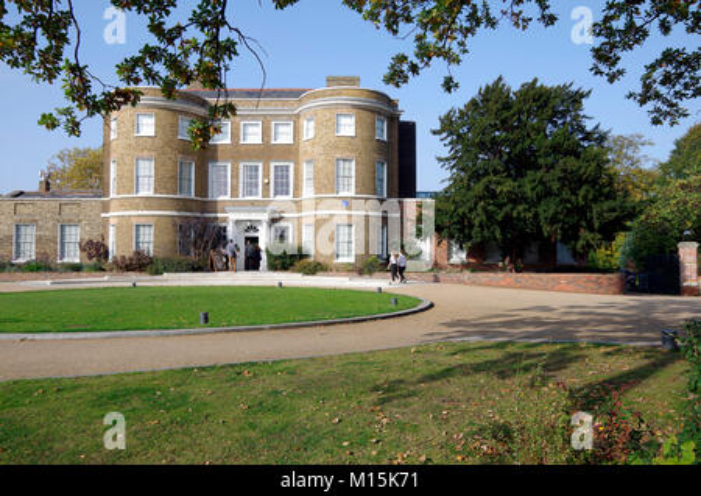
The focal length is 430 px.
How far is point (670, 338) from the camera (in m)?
6.660
